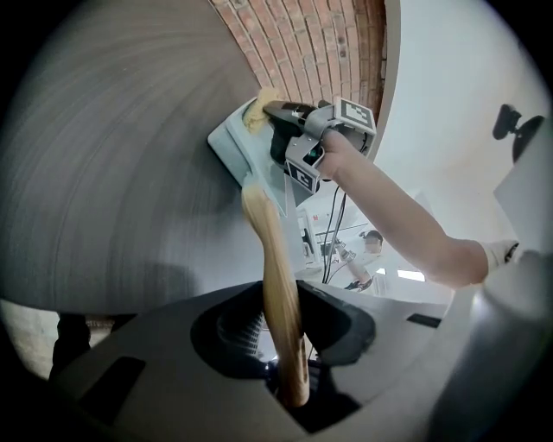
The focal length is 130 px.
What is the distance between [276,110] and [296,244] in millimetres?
395

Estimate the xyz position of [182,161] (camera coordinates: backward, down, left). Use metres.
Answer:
(-0.082, -0.044, 0.073)

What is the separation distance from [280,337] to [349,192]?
0.585 feet

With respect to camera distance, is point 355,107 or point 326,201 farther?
point 326,201

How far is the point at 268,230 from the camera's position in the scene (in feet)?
0.316

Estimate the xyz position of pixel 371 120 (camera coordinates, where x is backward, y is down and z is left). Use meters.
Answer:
(-0.142, -0.147, -0.139)

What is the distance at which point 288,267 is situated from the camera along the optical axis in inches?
3.47

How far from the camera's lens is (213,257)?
10.0cm

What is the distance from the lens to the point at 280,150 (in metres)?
0.213

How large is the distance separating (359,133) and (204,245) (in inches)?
9.08

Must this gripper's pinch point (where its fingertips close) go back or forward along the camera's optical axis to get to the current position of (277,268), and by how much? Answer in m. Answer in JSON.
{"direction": "back", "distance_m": 0.024}

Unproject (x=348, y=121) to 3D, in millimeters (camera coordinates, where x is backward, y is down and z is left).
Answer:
(-137, -130, -93)

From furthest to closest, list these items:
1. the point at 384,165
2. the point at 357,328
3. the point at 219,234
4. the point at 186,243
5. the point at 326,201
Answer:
the point at 326,201, the point at 384,165, the point at 219,234, the point at 186,243, the point at 357,328

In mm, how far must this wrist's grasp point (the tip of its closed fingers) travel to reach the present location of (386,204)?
157

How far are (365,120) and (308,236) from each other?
3.739ft

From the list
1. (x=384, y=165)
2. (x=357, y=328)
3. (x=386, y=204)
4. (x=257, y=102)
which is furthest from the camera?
(x=384, y=165)

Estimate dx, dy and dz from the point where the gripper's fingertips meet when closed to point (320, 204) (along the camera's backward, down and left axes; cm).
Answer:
(-125.6, -21.2, -45.2)

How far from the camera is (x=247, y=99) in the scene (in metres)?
0.250

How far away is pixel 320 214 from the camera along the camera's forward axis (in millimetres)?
1606

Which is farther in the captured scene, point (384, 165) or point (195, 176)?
point (384, 165)

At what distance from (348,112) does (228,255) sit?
0.237 metres

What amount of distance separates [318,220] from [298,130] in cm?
166.2

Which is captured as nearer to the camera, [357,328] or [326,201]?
[357,328]

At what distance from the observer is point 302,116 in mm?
169

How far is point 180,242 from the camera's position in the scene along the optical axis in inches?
2.89

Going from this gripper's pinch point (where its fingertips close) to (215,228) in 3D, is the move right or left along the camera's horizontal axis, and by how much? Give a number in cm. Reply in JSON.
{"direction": "left", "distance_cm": 6.3}

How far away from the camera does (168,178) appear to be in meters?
0.071
